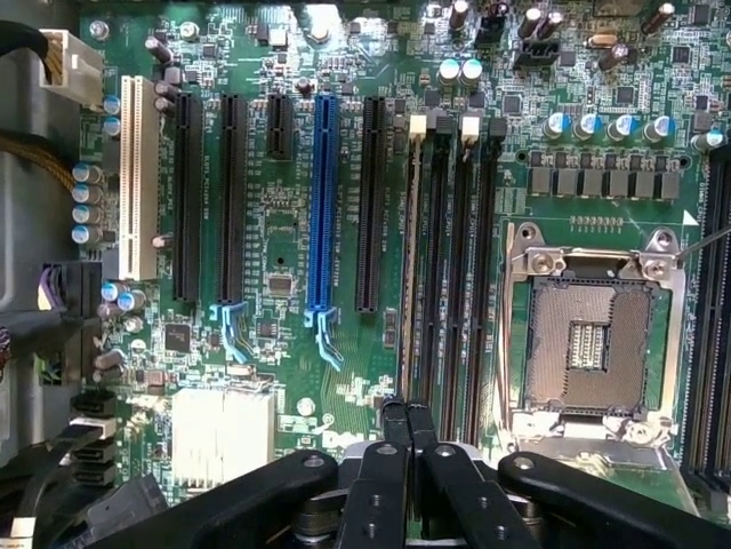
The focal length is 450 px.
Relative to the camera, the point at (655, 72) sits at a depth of 0.18 metres.
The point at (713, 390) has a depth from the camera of 0.19 metres.
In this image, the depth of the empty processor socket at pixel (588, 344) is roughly 0.19 metres.
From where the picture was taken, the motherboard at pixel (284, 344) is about 0.20 metres away.
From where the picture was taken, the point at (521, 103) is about 0.19 metres away.
